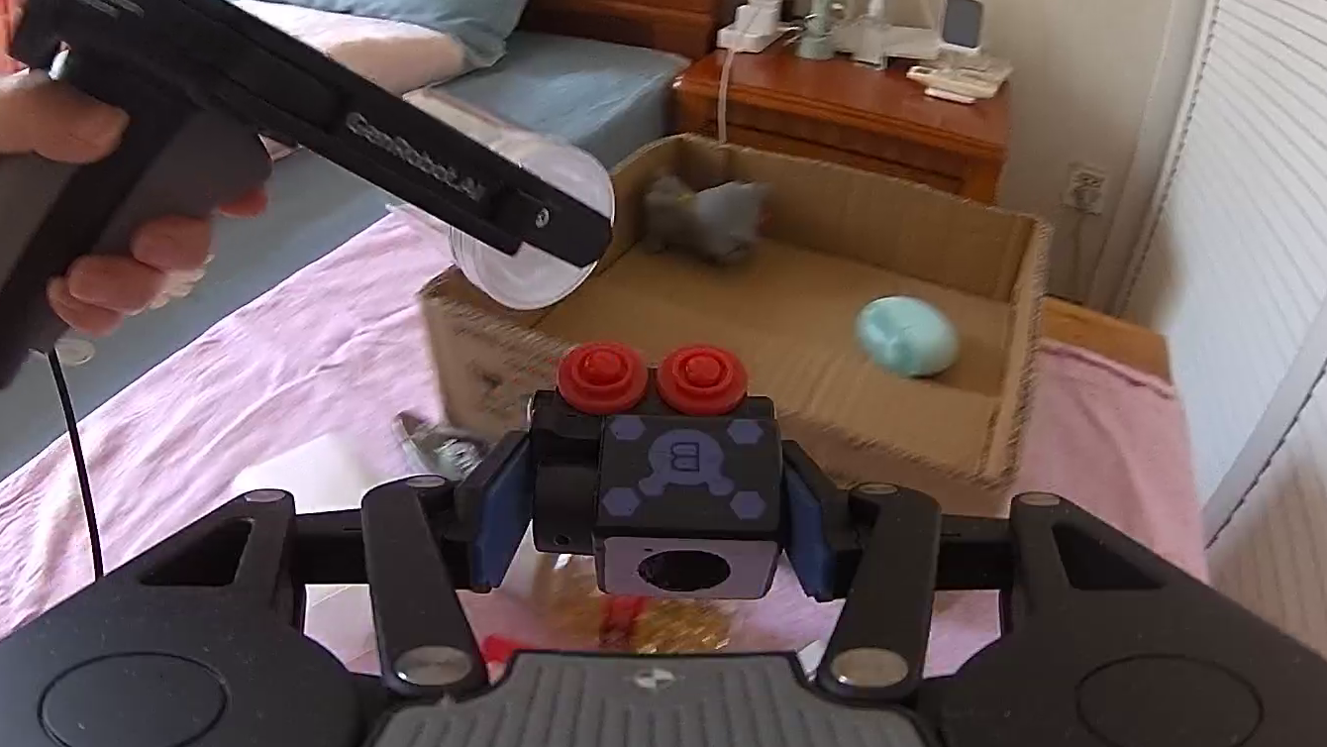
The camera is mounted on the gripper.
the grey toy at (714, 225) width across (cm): 4.2
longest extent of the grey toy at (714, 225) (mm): 71
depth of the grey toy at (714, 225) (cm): 44.3
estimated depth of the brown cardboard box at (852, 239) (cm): 46.9
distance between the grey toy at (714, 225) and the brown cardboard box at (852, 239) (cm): 9.6
